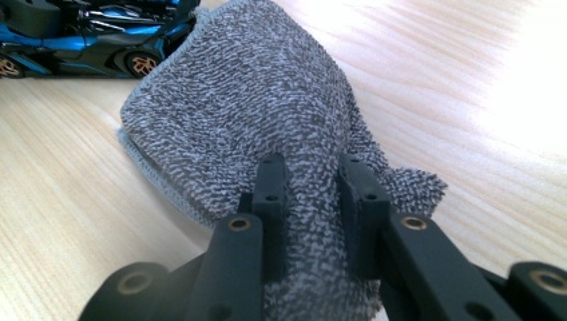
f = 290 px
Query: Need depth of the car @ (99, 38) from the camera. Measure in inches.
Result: 6.4in
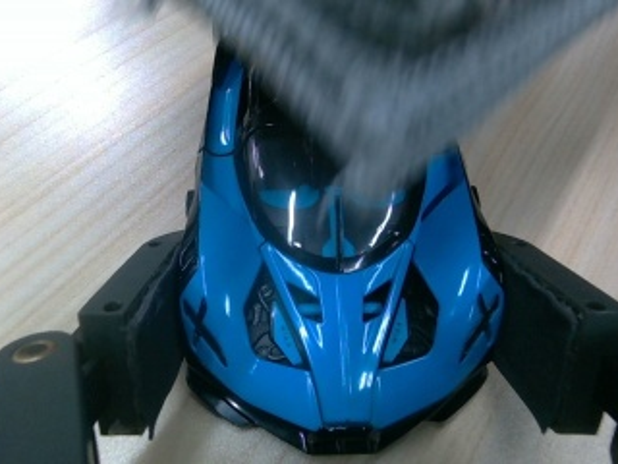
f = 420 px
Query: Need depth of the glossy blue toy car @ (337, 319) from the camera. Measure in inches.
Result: 2.9in
